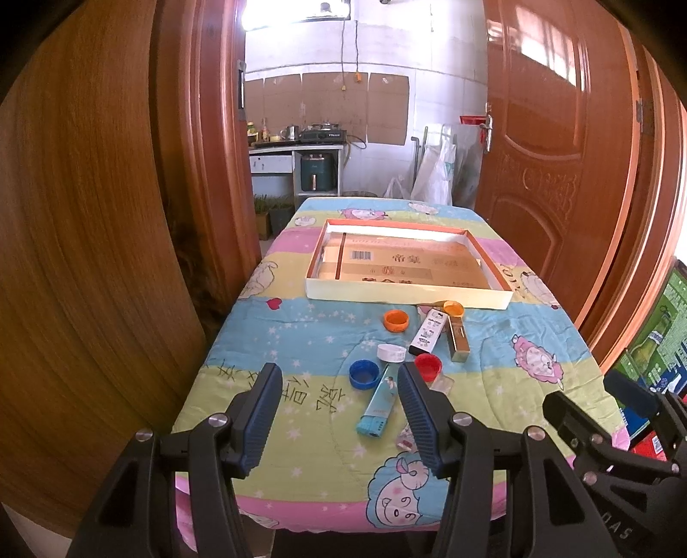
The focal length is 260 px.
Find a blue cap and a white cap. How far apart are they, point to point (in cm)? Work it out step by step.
Blue cap: at (364, 374), depth ≈ 25.8 cm
White cap: at (391, 352), depth ≈ 26.2 cm
Gap in the image plane ≈ 3.5 cm
Depth gap = 26.2 - 25.8 = 0.4 cm
Total distance = √(gap in the image plane² + depth gap²) = √(3.5² + 0.4²) = 3.5 cm
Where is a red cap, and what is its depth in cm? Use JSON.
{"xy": [428, 365], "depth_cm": 26.7}
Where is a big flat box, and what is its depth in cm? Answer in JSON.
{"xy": [408, 296], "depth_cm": 34.4}
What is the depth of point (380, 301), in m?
0.35
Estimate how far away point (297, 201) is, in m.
1.86
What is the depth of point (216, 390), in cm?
23.4
